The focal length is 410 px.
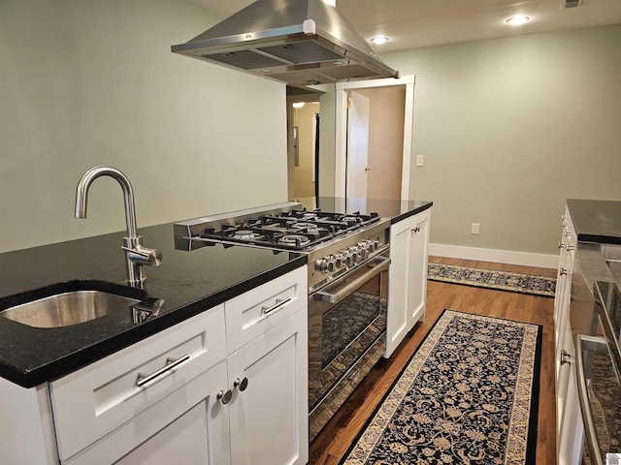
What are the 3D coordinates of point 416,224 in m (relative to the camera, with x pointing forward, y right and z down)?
(2.50, 0.65, -0.05)

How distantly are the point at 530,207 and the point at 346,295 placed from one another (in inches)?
135

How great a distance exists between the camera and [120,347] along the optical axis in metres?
0.77

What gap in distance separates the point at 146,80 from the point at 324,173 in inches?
119

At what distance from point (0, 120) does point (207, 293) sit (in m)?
1.76

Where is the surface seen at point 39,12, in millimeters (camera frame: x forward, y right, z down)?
(2105, -1401, -1141)

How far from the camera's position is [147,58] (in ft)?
8.89

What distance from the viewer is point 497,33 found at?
3.97 metres

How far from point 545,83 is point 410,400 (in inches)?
140

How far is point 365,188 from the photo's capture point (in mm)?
5965

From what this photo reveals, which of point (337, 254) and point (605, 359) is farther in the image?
point (337, 254)

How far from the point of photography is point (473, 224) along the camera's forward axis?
4.57 metres

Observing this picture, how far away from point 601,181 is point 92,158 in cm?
440

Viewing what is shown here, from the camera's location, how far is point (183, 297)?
0.96m

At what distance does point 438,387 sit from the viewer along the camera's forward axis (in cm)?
214

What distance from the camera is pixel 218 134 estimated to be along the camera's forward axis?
333cm

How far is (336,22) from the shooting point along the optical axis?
61.6 inches

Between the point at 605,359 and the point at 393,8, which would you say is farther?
the point at 393,8

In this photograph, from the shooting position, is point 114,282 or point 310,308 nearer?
point 114,282

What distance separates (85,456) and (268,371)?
23.0 inches

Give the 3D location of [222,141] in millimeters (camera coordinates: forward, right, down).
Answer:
(3373, -727, -751)

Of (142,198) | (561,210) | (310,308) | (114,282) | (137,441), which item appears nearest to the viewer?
(137,441)

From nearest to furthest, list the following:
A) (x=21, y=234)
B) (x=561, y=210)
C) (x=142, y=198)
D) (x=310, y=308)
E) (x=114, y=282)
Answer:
(x=114, y=282) < (x=310, y=308) < (x=21, y=234) < (x=142, y=198) < (x=561, y=210)
